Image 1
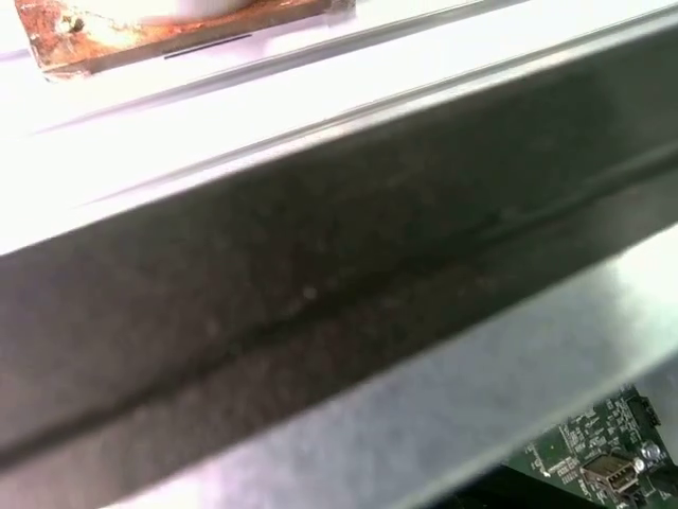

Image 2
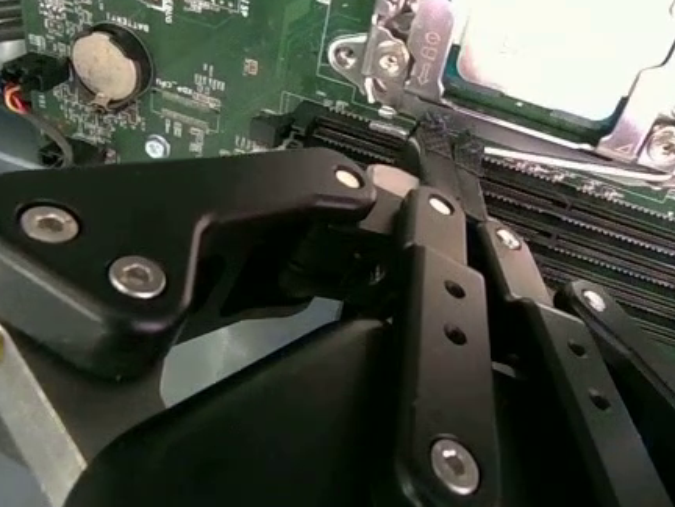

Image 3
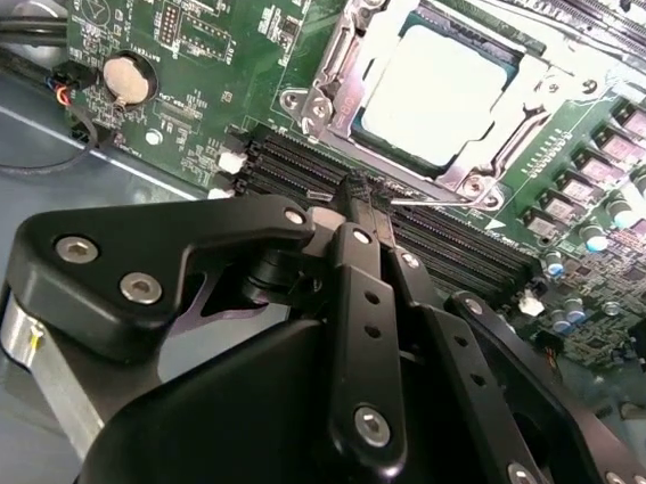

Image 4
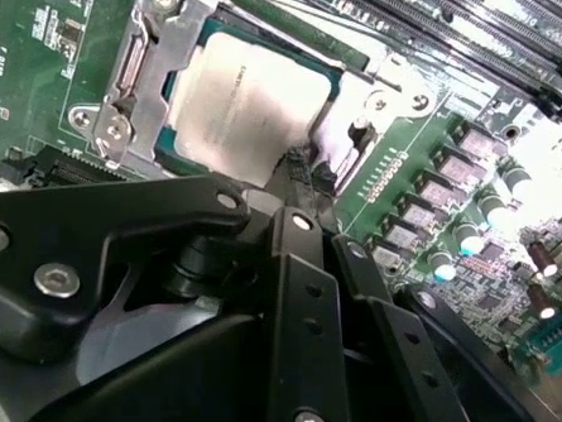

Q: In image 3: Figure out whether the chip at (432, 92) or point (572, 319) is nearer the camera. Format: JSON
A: {"result": "chip at (432, 92)"}
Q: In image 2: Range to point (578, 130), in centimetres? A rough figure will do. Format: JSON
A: {"result_cm": 15}
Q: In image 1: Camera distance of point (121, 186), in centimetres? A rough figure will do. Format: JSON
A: {"result_cm": 19}
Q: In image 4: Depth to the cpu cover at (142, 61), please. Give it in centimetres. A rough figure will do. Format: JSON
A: {"result_cm": 15}
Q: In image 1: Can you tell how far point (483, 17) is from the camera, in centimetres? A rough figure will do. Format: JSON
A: {"result_cm": 24}
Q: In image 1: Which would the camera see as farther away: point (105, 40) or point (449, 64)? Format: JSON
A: {"result": "point (449, 64)"}
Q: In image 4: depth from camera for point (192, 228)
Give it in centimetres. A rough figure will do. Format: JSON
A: {"result_cm": 10}
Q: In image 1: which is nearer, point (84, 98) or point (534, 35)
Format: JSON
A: {"result": "point (84, 98)"}
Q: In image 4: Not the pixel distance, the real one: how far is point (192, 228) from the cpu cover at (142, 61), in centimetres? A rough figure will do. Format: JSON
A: {"result_cm": 7}
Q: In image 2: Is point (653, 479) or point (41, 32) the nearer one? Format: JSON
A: {"result": "point (653, 479)"}
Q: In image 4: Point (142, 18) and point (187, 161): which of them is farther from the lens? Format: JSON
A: {"result": "point (187, 161)"}
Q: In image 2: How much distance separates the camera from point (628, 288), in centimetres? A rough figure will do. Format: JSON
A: {"result_cm": 17}
